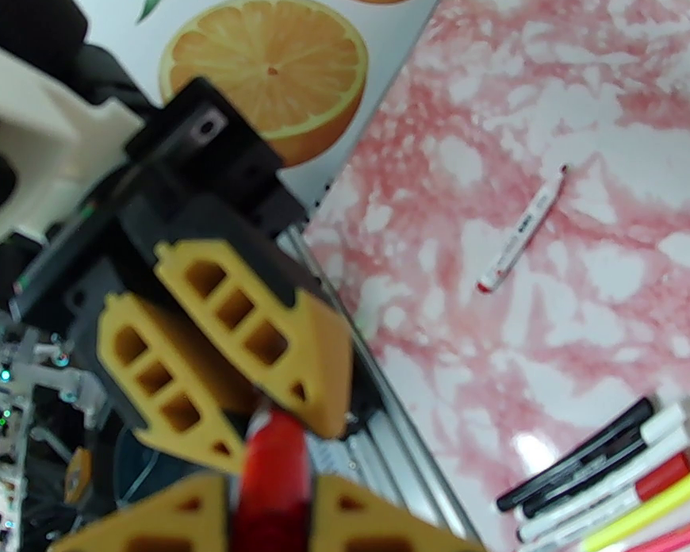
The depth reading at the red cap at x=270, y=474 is 9 centimeters.
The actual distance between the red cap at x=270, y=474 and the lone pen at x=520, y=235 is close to 38 centimeters.
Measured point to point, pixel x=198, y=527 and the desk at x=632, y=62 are 47 centimeters apart.
